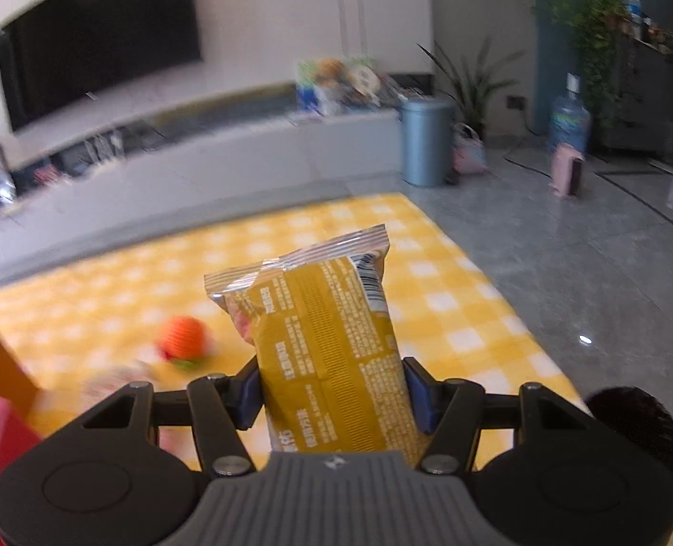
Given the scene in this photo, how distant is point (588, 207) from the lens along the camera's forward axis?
1.27m

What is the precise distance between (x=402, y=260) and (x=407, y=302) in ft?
0.22

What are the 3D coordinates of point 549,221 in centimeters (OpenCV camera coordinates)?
(82.0, -20.2, 118.3)

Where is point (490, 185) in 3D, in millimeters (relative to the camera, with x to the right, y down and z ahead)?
(697, -397, 1469)

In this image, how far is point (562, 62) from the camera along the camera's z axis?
5.311 ft

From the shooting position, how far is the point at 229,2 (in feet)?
4.02

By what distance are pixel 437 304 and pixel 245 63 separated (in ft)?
5.19

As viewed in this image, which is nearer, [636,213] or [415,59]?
[636,213]

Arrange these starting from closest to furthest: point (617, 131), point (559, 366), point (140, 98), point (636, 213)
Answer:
1. point (559, 366)
2. point (636, 213)
3. point (140, 98)
4. point (617, 131)

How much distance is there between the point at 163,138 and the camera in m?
1.54

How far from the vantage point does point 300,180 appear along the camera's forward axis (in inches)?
62.23

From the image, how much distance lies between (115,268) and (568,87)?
2.39 m

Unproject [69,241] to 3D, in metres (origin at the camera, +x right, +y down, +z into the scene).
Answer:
(-1.375, -0.170, 1.451)

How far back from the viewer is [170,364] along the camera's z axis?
0.29 metres

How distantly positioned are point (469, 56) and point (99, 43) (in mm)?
1870

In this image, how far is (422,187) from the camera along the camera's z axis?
148.2 centimetres

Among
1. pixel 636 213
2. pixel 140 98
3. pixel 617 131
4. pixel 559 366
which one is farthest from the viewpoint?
pixel 617 131

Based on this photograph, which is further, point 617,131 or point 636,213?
point 617,131

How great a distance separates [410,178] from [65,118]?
1782mm

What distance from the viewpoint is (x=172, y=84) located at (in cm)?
139.2

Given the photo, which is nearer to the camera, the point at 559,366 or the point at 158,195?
the point at 559,366

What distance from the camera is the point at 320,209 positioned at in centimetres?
51.4

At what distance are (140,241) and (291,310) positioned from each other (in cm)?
147.9
